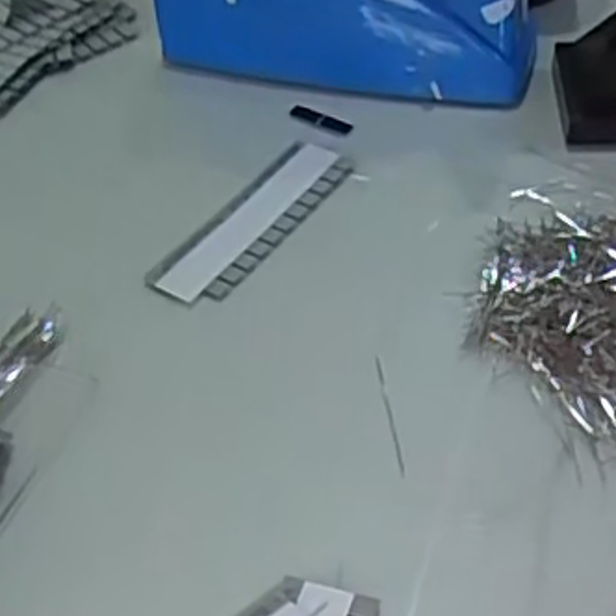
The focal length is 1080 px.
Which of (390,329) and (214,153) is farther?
(214,153)

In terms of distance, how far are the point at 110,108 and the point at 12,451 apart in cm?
22.1

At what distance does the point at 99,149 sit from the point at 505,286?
0.771ft

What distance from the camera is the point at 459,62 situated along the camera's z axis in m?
0.602

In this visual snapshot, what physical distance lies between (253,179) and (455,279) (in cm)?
12.9

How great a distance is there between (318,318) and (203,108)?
0.171 metres

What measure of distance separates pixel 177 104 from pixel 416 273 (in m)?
0.185

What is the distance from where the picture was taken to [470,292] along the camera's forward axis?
20.08 inches

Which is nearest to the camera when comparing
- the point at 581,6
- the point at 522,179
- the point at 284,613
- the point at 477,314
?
the point at 284,613

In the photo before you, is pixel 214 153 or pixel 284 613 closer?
pixel 284 613

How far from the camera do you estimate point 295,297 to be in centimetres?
51.7

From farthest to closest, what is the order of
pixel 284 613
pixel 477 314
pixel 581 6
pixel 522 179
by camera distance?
1. pixel 581 6
2. pixel 522 179
3. pixel 477 314
4. pixel 284 613

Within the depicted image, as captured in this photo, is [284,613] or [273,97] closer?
[284,613]

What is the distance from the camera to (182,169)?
58.5cm

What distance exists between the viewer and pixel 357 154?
0.587 meters

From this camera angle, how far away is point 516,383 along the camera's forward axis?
0.473 m

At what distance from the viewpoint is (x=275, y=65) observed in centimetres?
62.4

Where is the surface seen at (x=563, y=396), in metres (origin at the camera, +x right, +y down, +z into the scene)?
(0.111, 0.038, 0.462)

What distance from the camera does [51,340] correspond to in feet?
1.612

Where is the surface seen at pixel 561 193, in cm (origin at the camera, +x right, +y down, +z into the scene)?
(13.2, -6.0, 55.6)

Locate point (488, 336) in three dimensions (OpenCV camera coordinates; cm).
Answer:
(8.3, 1.3, 48.9)

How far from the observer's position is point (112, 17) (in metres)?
0.674

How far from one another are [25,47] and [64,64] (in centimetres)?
2.7
